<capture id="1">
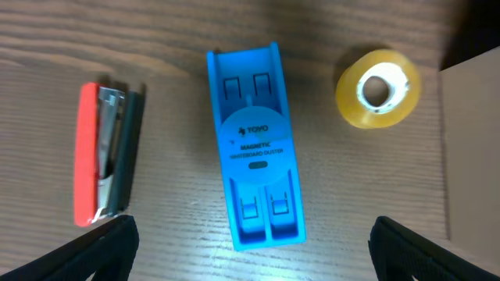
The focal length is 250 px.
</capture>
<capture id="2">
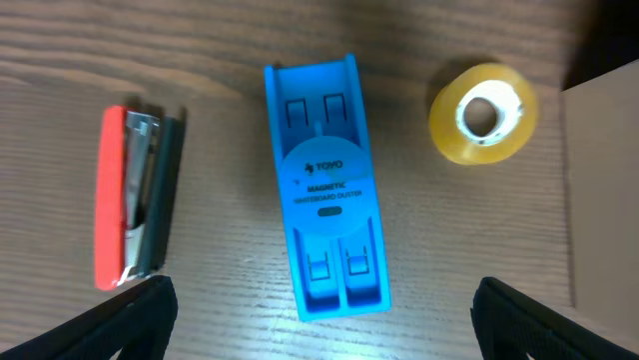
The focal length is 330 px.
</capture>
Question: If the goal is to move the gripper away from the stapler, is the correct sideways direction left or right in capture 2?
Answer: Right.

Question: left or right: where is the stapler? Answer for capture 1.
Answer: Left.

